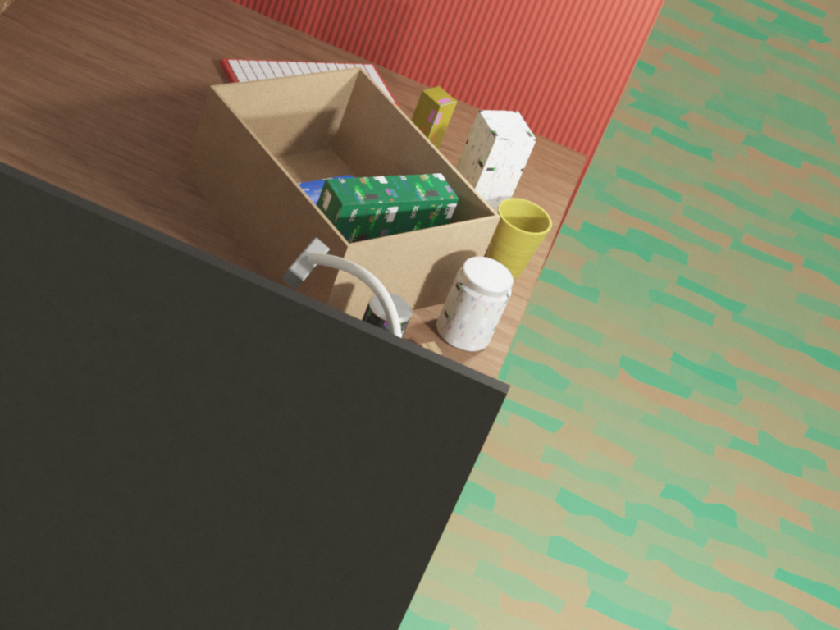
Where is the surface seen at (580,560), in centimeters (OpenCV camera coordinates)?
(30.5, 46.7, 397.1)

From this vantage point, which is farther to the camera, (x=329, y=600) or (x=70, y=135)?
(x=70, y=135)

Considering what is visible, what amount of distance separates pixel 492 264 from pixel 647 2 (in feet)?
2.169

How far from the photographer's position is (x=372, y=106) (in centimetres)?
344.8

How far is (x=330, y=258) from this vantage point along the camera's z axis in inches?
109.69

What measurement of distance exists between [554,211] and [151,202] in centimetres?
74.0

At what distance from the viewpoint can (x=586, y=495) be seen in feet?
13.519

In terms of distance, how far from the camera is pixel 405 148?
3399mm

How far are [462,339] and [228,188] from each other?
0.440 m

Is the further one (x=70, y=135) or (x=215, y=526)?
(x=70, y=135)

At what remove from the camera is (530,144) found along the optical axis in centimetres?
336.8

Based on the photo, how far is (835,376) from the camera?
4.705 metres

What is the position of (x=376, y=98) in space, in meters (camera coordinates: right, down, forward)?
(-0.071, -0.357, 3.434)

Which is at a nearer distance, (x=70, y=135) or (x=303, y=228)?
(x=303, y=228)

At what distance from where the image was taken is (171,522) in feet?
9.769

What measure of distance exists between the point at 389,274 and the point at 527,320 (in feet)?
4.428

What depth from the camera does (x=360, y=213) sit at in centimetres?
318.3
